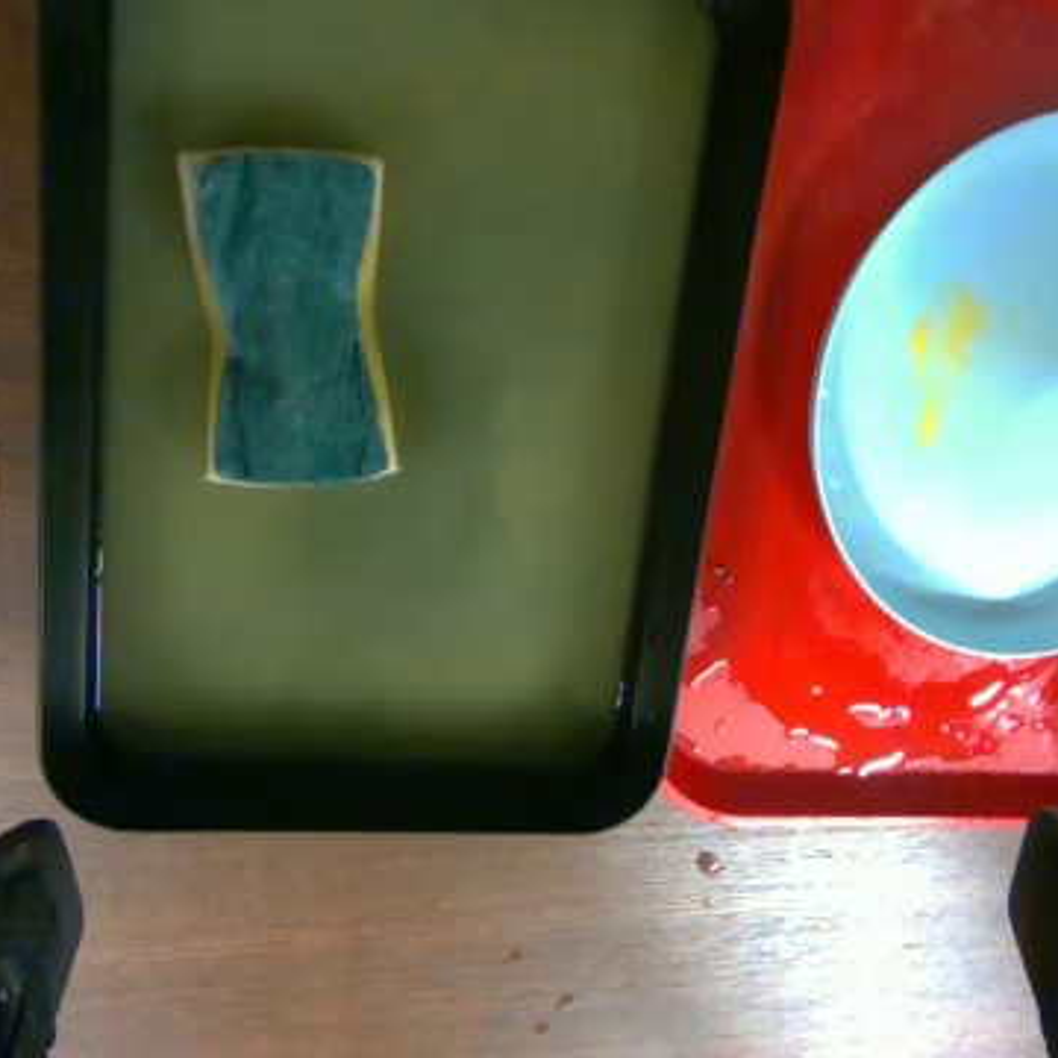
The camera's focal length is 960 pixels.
Work out how long the sponge is. A rough figure will do.

9 cm.

How far should the jaws open to grab the sponge? A rough figure will do.

5 cm.

